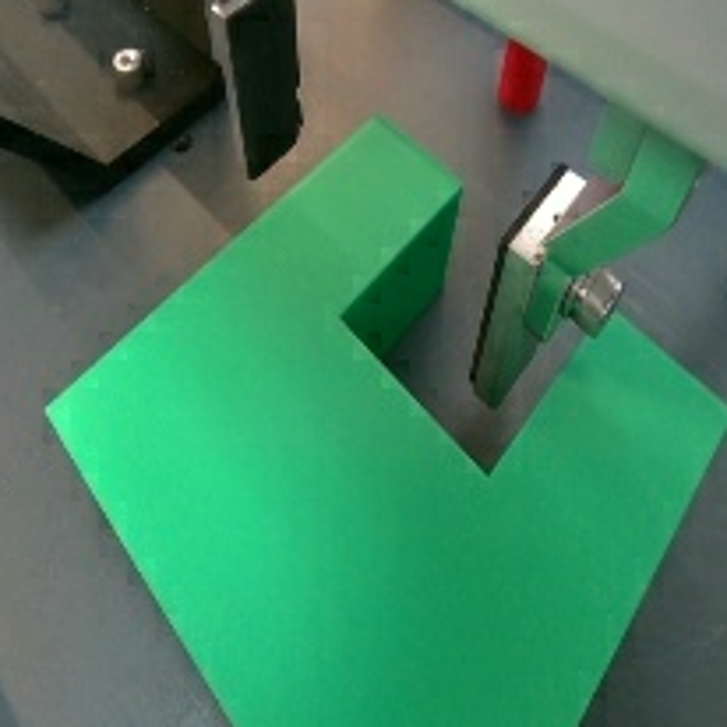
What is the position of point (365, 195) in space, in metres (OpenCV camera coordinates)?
(0.000, -0.031, 0.136)

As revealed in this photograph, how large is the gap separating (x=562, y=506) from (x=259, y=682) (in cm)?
5.9

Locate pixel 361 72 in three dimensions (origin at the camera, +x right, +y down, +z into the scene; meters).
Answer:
(-0.001, -0.083, 0.207)

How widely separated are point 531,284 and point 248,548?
0.211 ft

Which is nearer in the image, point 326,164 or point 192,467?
point 192,467

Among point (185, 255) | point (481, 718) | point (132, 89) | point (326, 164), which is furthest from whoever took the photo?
point (132, 89)

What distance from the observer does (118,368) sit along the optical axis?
0.369ft

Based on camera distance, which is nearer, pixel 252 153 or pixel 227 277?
pixel 227 277

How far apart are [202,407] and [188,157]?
0.323 ft

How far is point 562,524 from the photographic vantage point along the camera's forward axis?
102 mm

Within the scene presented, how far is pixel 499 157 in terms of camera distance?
189mm

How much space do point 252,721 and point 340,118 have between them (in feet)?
0.504

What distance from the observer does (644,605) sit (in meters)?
0.127

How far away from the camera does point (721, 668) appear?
0.401 ft

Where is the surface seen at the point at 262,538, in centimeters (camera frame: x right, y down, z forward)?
(-1.8, 2.4, 9.9)

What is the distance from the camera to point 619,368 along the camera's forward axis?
118mm

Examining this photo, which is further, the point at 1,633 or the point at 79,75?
the point at 79,75

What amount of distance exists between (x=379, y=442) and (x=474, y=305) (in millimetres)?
66

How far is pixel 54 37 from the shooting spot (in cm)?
19.8

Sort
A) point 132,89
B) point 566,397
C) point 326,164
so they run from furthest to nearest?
point 132,89 > point 326,164 > point 566,397

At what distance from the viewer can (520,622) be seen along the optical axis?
9.5cm

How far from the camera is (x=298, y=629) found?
9.3 cm

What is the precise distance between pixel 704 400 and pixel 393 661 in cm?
7.7
